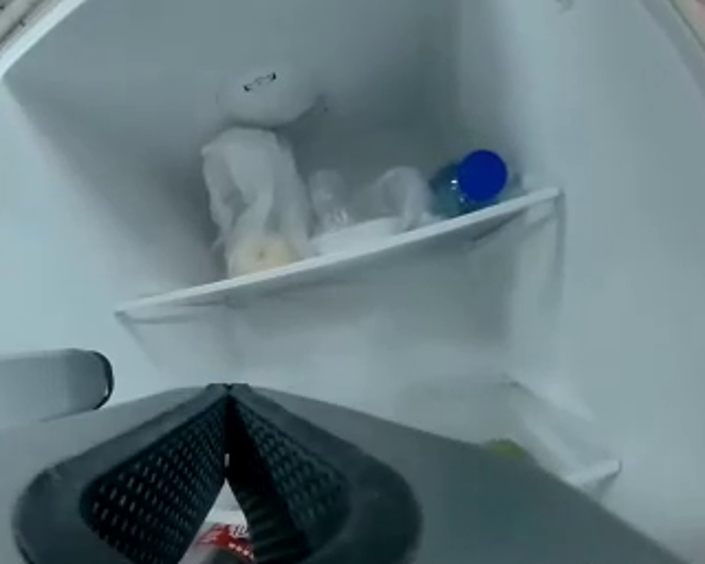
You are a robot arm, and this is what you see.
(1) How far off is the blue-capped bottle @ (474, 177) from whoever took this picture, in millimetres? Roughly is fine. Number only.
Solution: 283
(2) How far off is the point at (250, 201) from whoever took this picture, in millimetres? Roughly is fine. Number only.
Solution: 368
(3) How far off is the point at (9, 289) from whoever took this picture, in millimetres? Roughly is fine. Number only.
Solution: 167
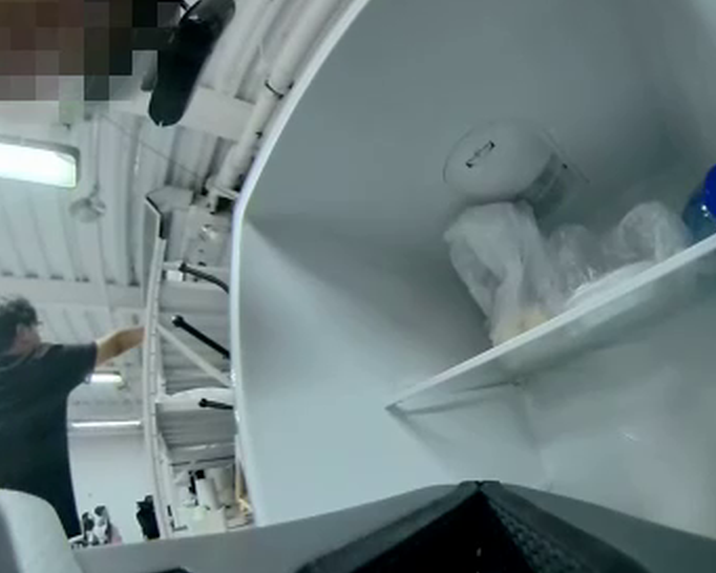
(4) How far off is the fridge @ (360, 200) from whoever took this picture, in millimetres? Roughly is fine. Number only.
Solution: 365
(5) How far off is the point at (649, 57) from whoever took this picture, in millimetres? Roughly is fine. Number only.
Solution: 179
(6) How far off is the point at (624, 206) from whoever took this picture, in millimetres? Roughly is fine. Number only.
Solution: 343
